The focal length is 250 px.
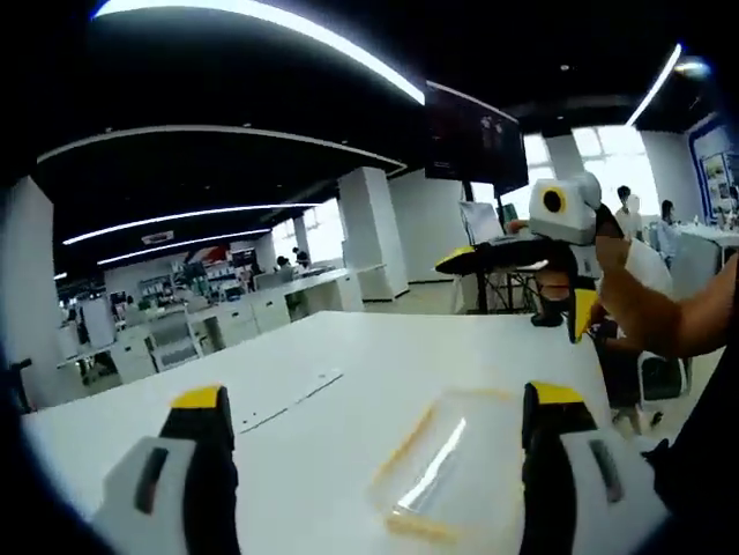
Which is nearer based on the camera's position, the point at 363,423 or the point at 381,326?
the point at 363,423

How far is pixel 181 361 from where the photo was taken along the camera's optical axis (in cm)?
153.1

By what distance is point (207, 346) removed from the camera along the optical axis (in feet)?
7.292

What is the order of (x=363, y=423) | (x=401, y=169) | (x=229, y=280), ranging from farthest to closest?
(x=229, y=280)
(x=401, y=169)
(x=363, y=423)

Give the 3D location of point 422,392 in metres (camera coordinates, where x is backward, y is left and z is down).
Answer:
(-0.429, -0.089, 0.224)

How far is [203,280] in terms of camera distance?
15.885ft

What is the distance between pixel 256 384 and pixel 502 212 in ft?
5.653

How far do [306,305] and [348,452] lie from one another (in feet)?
10.967

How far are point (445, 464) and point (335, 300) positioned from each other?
9.708 ft

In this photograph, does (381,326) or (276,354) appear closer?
(276,354)

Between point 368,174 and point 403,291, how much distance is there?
2381 mm

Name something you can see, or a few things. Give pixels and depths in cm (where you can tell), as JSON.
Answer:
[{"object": "white desk", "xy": [346, 370], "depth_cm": 58.1}, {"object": "clear storage box", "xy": [455, 474]}]

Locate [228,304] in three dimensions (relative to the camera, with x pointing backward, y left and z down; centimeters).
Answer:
(-235.6, 165.3, 31.4)

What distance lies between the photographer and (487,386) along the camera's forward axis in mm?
388

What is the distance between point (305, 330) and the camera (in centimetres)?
100.2

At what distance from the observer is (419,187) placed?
4.901 m

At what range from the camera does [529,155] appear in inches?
140.78

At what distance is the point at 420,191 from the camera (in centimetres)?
490.2
